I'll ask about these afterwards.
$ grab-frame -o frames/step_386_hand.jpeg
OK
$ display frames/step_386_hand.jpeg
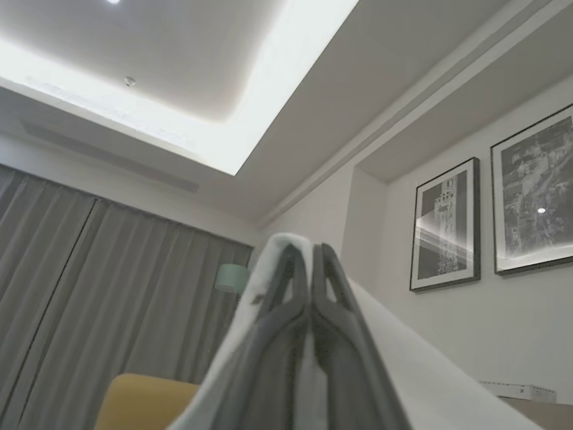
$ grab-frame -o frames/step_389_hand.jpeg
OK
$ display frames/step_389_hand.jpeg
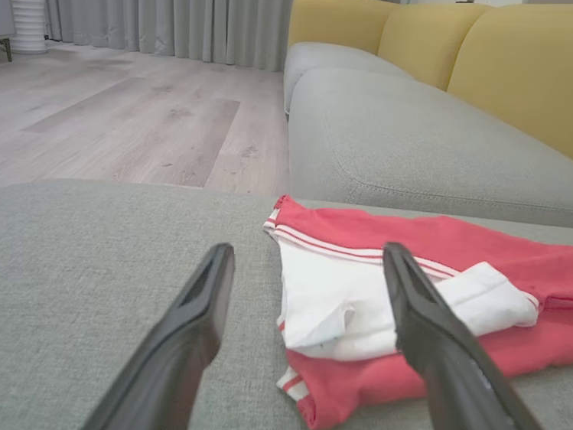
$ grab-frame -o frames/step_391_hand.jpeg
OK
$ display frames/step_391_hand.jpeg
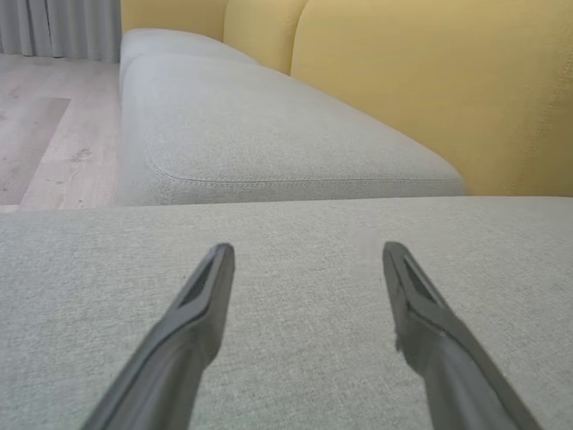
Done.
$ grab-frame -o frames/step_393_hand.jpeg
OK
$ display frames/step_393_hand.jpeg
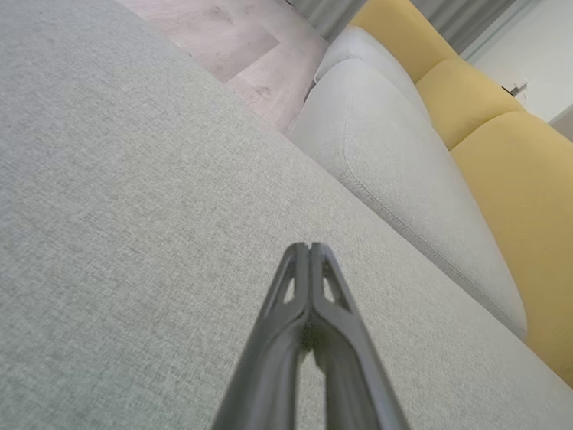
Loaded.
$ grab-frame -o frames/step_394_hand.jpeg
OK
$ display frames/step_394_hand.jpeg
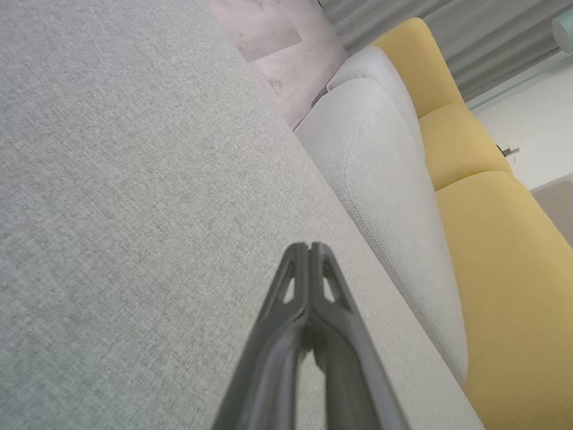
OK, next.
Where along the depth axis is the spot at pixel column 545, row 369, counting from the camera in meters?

0.73

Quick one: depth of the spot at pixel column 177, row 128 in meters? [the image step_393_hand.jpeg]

0.27

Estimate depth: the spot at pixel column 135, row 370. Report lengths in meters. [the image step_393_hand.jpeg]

0.14

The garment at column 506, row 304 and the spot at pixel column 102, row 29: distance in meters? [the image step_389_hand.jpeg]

3.92

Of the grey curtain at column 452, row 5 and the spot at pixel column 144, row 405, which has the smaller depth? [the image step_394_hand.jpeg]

spot at pixel column 144, row 405

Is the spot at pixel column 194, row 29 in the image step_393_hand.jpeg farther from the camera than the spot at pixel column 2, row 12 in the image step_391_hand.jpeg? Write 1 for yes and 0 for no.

0

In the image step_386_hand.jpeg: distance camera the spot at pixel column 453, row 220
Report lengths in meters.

1.77

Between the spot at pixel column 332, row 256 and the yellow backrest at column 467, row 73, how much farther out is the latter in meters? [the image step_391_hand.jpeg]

0.45

